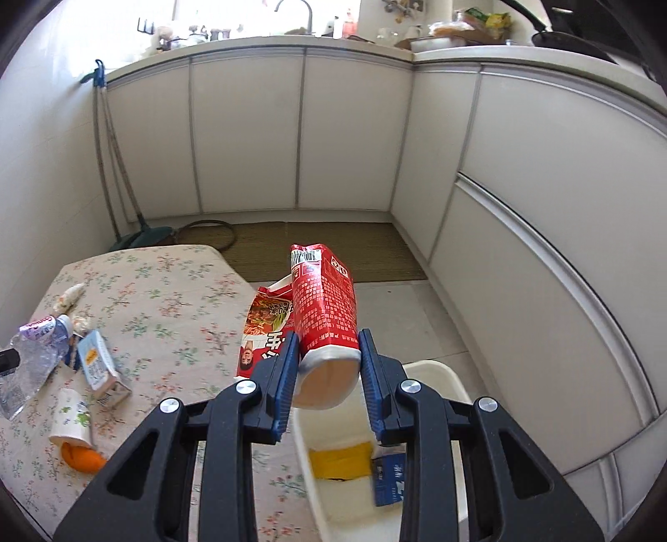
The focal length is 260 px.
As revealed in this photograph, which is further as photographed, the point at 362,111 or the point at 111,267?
the point at 362,111

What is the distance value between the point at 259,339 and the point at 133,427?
0.757 ft

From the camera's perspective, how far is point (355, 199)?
3.373 ft

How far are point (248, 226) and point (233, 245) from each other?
145mm

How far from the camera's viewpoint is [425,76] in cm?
63.3

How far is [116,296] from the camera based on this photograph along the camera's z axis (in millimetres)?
344

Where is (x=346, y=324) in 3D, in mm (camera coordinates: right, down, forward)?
(8, 23, 118)

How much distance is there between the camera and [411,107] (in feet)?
2.523

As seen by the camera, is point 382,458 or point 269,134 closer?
point 382,458

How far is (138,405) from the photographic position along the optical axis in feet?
0.743

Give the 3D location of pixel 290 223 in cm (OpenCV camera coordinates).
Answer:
(-16.2, -22.4, 108.3)

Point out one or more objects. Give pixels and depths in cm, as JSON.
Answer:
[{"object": "crushed red carton", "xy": [323, 300], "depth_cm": 12.3}]

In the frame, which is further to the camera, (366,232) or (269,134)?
(366,232)

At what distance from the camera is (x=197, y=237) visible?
95.0cm

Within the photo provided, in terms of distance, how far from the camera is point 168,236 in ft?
2.718

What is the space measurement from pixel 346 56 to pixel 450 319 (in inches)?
37.41

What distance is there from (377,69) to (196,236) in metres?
0.953

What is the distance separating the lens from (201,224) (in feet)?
3.279
